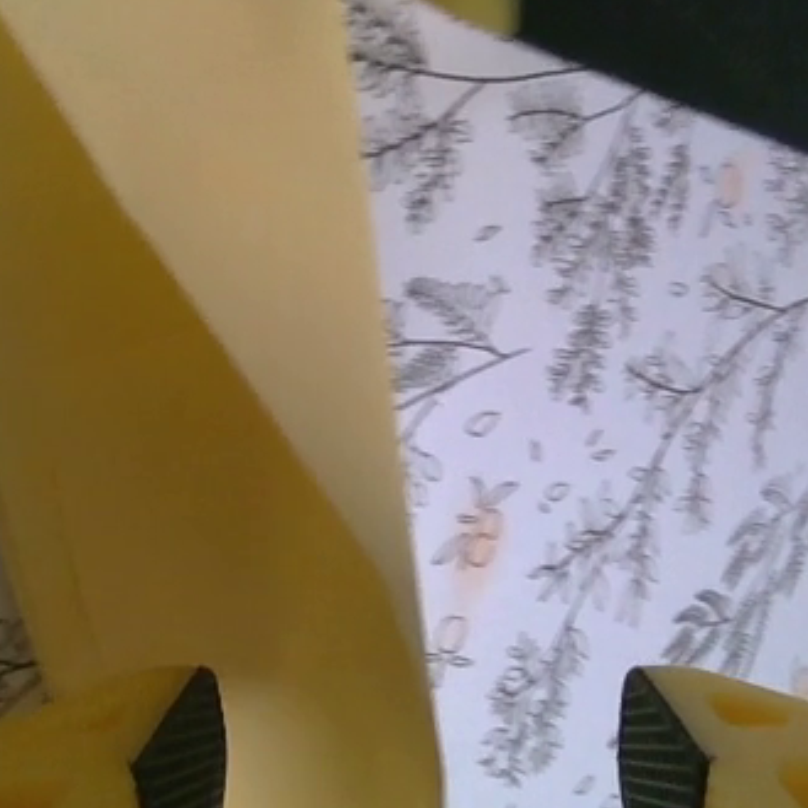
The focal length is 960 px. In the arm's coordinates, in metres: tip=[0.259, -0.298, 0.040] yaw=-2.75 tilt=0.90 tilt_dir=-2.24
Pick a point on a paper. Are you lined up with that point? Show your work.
Paper: pixel (175, 386)
Where the gripper would land if it went straight down: (262, 650)
Error right in the image ≈ -0.011 m
Error up in the image ≈ 0.032 m
Image right, in the arm's axes = (cos(yaw), sin(yaw)) = (cos(-2.75), sin(-2.75)) = (-0.924, -0.382)
Image up, in the arm's axes = (-sin(yaw), cos(yaw)) = (0.382, -0.924)
Move = error right * image right + error up * image up = -0.011 * (-0.924, -0.382) + 0.032 * (0.382, -0.924) = (0.022, -0.025) m
Target = tip + move = (0.259, -0.298) + (0.022, -0.025) = (0.281, -0.323) m
Length of the move = sqrt(0.022^2 + (-0.025)^2) = 0.033 m
Lined up (within 0.02 m)? 0.033 >= 0.02, so no
